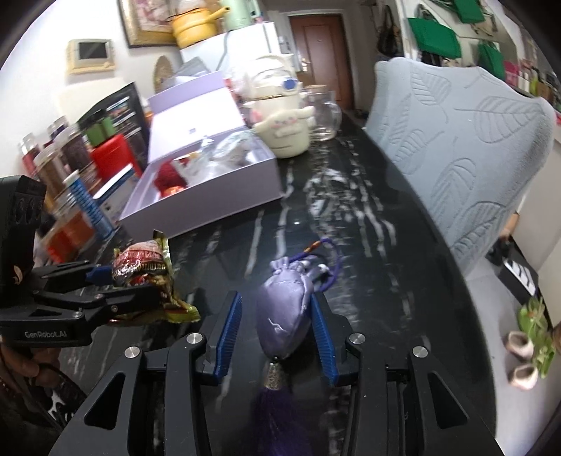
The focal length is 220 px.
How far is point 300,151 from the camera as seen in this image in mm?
362

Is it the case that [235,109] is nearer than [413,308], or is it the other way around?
[413,308]

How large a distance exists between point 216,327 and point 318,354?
0.295 ft

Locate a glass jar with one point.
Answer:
(324, 116)

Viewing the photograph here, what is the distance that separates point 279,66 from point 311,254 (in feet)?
1.064

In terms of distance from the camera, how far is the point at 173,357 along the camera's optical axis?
6.5 cm

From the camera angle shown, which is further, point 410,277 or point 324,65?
point 324,65

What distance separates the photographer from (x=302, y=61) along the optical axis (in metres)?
2.729

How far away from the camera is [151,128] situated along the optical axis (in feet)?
1.436

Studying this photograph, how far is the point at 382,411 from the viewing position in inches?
1.62

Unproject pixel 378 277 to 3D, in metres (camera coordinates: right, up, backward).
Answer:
(0.091, -0.033, -0.175)

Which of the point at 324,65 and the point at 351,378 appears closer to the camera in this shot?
the point at 351,378

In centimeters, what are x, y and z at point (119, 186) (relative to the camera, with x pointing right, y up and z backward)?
(-31.0, 10.6, -33.6)

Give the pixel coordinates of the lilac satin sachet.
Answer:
[286,309]

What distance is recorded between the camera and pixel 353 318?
15.4cm

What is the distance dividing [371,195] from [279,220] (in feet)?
0.411

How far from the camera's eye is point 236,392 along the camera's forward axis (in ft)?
0.418

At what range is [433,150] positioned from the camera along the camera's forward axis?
27.7 centimetres

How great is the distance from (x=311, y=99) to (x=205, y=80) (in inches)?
13.25
